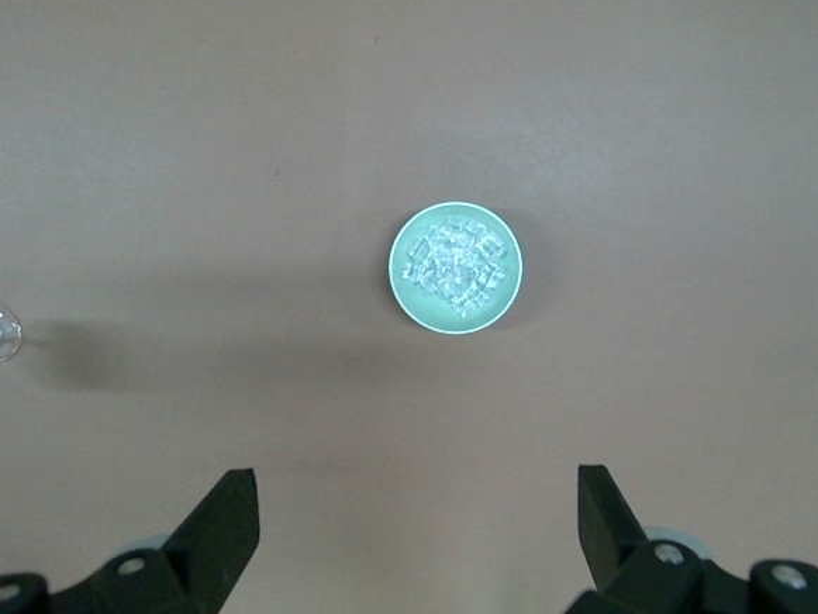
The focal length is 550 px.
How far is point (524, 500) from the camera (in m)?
0.641
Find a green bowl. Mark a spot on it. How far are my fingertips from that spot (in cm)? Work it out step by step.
Where the fingertips would meet: at (417, 476), depth ≈ 16.4 cm
Green bowl: at (427, 310), depth ≈ 57.8 cm
Ahead = object depth − fingertip depth = 57.8 − 16.4 = 41.4 cm
Right of the fingertips ≈ -1.7 cm
Down from the fingertips ≈ -2.6 cm
Total distance = √(ahead² + right² + down²) = √(41.4² + (-1.7)² + (-2.6)²) = 41.5 cm
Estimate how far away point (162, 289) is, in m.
0.606
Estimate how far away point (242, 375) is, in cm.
61.9
